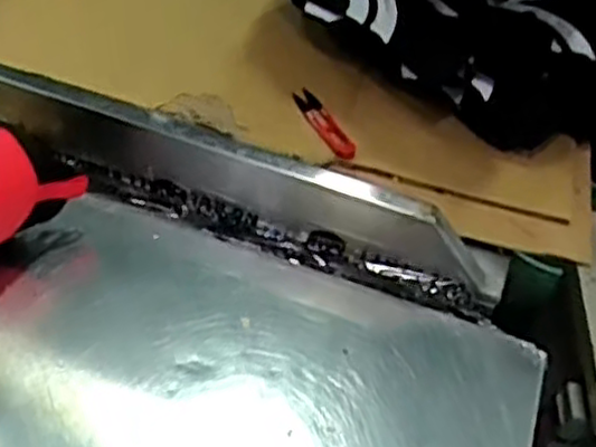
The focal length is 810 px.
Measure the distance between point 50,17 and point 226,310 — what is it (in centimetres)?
39.5

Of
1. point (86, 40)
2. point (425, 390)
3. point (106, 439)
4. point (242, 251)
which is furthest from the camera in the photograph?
point (86, 40)

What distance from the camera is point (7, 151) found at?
62.6 cm

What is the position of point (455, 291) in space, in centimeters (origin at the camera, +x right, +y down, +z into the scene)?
(13.6, 5.8, 70.2)

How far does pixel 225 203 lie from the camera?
743mm

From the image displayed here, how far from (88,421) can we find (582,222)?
1.536 ft

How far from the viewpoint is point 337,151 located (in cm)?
78.1

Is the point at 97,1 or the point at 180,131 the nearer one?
the point at 180,131

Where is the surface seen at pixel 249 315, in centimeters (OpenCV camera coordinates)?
(-4.1, 7.8, 68.1)

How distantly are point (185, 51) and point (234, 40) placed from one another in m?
0.057

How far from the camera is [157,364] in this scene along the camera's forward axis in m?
0.646

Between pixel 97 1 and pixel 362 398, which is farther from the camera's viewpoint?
pixel 97 1

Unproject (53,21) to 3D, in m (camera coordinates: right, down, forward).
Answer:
(-0.260, -0.215, 0.849)

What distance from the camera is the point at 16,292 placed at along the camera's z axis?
683 millimetres

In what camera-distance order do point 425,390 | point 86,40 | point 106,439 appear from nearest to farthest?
point 106,439 < point 425,390 < point 86,40

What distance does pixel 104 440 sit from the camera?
1.939 feet

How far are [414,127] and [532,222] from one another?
0.152 meters

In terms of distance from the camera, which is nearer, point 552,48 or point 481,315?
point 481,315

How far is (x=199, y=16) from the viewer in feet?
2.931

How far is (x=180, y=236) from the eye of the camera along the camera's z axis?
730 millimetres

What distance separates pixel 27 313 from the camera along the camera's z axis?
675 millimetres

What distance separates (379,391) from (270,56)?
394 mm

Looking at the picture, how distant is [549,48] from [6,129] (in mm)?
512
